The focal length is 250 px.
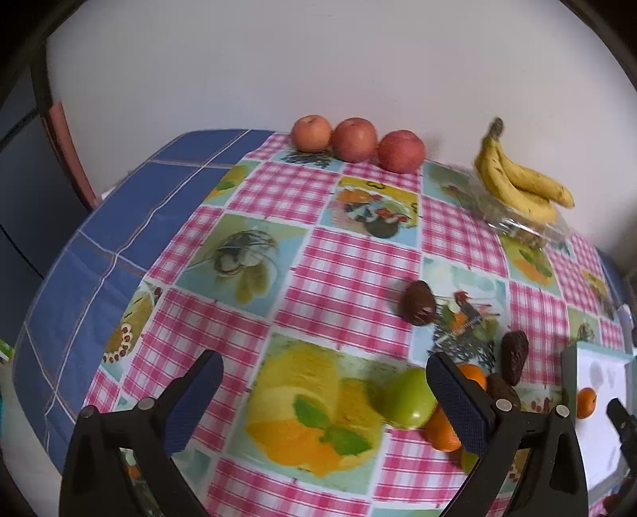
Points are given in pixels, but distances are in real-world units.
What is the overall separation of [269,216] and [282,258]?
0.065 metres

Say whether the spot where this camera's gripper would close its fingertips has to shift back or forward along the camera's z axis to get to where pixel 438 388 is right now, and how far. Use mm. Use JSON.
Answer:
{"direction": "back", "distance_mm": 40}

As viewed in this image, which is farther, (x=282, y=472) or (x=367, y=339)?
(x=367, y=339)

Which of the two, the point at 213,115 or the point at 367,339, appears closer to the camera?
the point at 367,339

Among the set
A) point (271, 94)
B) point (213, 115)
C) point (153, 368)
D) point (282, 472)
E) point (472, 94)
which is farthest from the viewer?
point (213, 115)

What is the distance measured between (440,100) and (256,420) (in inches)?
19.57

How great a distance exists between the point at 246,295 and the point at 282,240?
0.073 m

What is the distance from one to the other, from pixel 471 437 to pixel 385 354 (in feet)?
0.438

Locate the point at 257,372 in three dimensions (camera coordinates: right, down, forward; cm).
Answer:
(-5.2, 7.6, 18.2)

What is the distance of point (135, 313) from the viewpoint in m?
0.202

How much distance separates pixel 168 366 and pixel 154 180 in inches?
13.76

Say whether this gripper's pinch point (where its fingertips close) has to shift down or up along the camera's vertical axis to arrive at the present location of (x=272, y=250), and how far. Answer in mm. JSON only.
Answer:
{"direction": "up", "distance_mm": 65}

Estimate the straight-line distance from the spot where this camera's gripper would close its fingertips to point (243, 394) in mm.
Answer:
93

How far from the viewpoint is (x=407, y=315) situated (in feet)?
0.643

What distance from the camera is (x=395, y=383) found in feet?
0.523

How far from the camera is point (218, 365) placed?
0.314 ft

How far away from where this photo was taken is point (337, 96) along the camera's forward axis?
0.349 meters

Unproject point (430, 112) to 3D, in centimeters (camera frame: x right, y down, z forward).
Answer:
(18.7, -28.7, 31.8)

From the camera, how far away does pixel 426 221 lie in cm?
27.9

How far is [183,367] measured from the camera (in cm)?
17.9

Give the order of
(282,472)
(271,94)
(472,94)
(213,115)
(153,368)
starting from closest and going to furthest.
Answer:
1. (282,472)
2. (153,368)
3. (472,94)
4. (271,94)
5. (213,115)

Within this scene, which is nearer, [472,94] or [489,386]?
[489,386]

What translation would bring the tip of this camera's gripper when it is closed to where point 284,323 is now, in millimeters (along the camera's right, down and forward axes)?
(-32, 3, 76)

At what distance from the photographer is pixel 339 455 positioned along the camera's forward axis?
14.7cm

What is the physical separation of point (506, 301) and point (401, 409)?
18.5 cm

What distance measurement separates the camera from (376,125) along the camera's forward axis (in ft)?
1.217

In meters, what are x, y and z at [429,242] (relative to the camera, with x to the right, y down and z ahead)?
(0.123, -0.042, 0.259)
